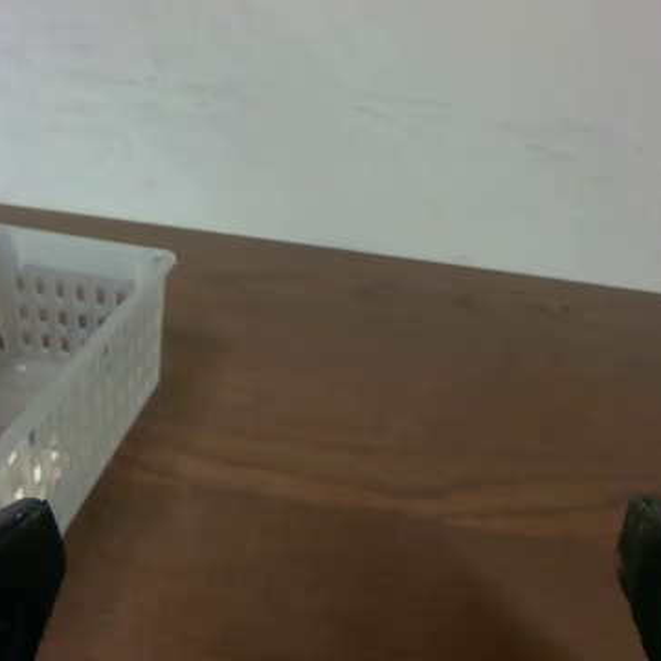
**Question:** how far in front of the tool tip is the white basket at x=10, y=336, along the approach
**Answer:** 0.281 metres

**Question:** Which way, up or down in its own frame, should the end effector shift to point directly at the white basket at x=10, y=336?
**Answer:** down

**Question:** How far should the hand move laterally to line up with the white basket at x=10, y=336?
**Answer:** left 0.212 metres

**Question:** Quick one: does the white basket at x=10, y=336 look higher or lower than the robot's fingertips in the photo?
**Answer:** higher

